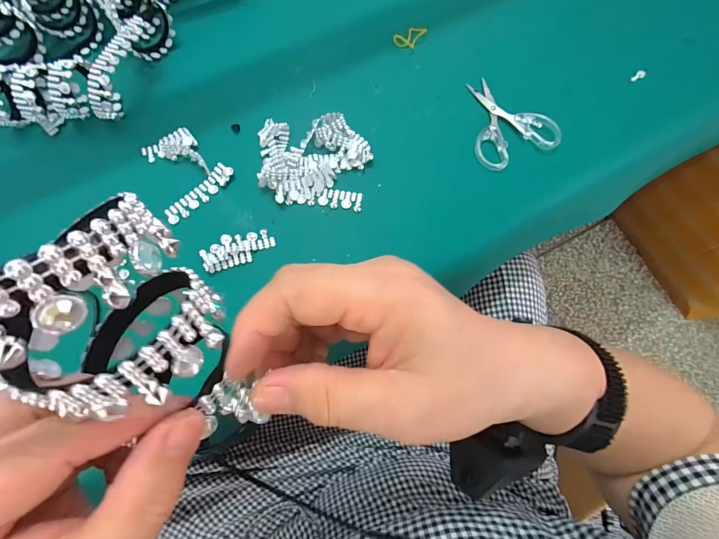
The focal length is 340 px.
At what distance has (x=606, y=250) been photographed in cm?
109.1

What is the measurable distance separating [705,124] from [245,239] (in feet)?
1.744

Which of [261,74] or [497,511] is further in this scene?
[261,74]

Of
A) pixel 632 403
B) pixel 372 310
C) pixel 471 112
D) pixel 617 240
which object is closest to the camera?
pixel 372 310

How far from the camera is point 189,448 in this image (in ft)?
0.383

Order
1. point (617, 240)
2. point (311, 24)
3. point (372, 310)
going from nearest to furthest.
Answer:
point (372, 310)
point (311, 24)
point (617, 240)

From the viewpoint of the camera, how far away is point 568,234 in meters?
1.117

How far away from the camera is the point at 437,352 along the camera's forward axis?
0.374 ft

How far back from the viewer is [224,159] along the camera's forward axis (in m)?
0.350

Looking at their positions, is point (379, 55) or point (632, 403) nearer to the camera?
point (632, 403)

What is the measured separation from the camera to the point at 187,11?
1.353ft

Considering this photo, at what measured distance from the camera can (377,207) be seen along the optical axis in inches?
13.35

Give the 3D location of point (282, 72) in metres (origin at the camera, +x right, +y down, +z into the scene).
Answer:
(-0.089, -0.229, 0.393)

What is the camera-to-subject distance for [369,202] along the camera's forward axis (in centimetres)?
34.1

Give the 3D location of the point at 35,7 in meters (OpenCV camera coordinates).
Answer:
(-0.389, -0.316, 0.407)

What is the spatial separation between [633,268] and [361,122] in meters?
1.121

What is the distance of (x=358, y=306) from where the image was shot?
0.368 feet

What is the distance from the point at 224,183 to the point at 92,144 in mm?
153

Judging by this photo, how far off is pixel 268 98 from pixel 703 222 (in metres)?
1.105

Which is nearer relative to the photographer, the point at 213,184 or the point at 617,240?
the point at 213,184

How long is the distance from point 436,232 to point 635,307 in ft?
3.354

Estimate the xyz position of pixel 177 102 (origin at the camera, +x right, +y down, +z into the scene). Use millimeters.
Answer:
(-203, -187, 378)

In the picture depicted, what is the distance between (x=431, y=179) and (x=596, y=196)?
19.0cm
